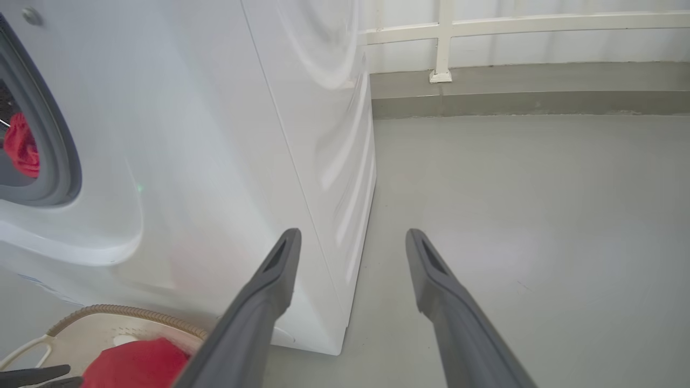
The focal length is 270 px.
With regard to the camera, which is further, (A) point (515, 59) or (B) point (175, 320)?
(A) point (515, 59)

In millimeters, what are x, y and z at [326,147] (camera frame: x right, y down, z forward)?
(-20, -77, 295)

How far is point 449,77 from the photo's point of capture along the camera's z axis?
0.959m

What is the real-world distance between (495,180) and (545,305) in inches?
13.63

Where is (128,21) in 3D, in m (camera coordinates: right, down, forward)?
(-0.090, -0.081, 0.105)

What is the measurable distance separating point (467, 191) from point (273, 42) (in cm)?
60.8

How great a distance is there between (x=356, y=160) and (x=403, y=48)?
83.3cm

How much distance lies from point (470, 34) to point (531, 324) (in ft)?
3.067

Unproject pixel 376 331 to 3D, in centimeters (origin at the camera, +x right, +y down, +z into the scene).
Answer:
(5.4, 19.6, 44.8)

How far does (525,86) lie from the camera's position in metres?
0.863

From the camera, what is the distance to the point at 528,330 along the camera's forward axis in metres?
0.414

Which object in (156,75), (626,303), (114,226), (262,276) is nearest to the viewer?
(262,276)

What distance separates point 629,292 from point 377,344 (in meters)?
0.440

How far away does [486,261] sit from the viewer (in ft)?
1.679

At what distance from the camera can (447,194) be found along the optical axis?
0.664 m

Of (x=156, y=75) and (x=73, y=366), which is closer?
(x=156, y=75)

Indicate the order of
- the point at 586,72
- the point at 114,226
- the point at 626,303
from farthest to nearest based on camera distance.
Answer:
the point at 586,72
the point at 626,303
the point at 114,226

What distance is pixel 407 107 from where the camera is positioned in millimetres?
944

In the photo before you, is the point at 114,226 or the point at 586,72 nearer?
the point at 114,226

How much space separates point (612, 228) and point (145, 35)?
0.767 m

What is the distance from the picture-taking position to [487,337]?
0.206ft

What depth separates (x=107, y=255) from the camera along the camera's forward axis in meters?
0.306

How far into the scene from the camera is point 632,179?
0.609 meters
